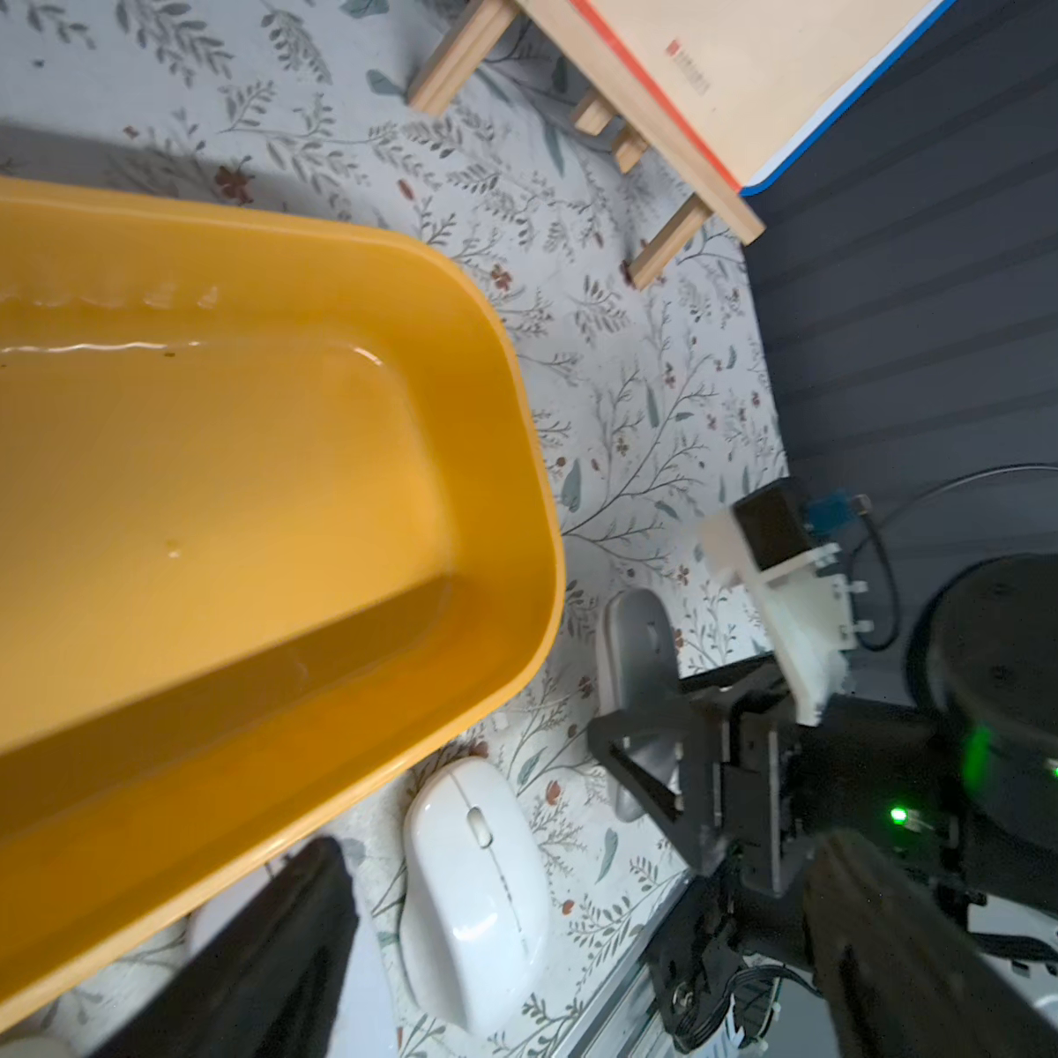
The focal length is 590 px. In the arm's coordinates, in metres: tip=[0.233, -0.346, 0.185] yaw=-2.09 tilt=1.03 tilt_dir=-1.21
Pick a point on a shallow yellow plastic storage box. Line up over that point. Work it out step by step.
Shallow yellow plastic storage box: at (145, 534)
Spot straight below the gripper: (284, 787)
Gap right in the picture: about -0.035 m
Gap up in the picture: about 0.071 m
Picture right, in the arm's axes = (cos(yaw), sin(yaw)) = (cos(-2.09), sin(-2.09)) = (-0.496, -0.868)
Picture up, in the arm's axes = (-sin(yaw), cos(yaw)) = (0.868, -0.496)
Move = gap right * picture right + gap up * picture up = -0.035 * (-0.496, -0.868) + 0.071 * (0.868, -0.496) = (0.079, -0.005) m
Goal = tip + move = (0.233, -0.346) + (0.079, -0.005) = (0.312, -0.351) m
Distance to move = sqrt(0.079^2 + (-0.005)^2) = 0.079 m
Already lined up (within 0.02 m)? 0.079 >= 0.02, so no
